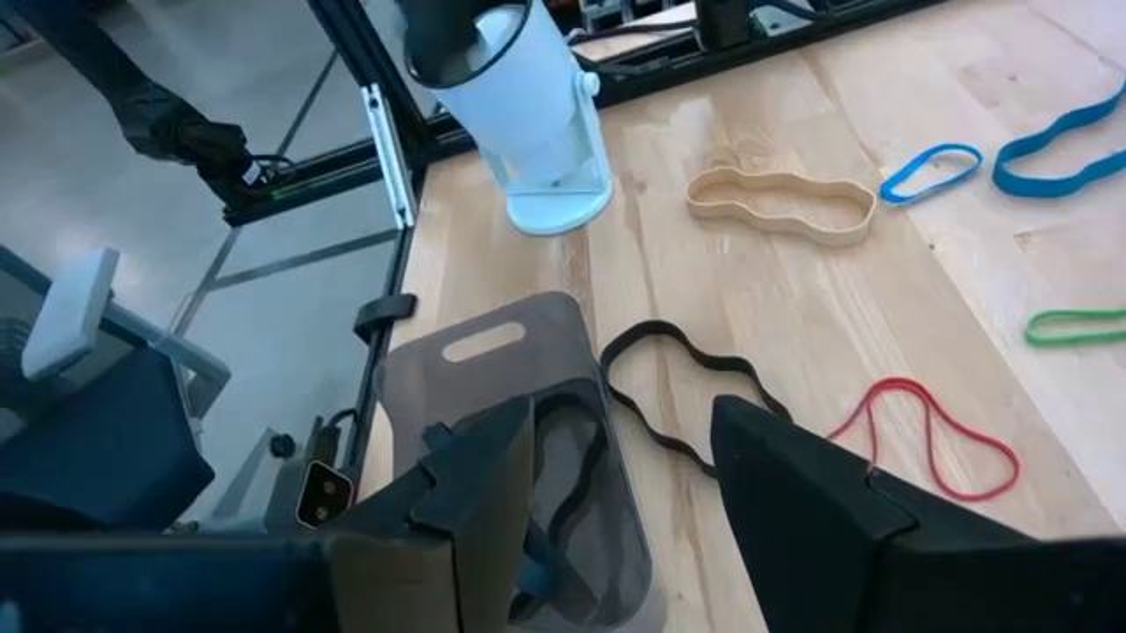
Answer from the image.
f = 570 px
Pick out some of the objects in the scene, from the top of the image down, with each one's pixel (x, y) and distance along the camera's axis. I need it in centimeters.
1. blue rubber band: [1010, 183]; 38.4 cm
2. green rubber band: [1031, 333]; 32.3 cm
3. black rubber band: [621, 343]; 40.7 cm
4. red rubber band: [929, 403]; 31.7 cm
5. blue office chair: [101, 407]; 104.9 cm

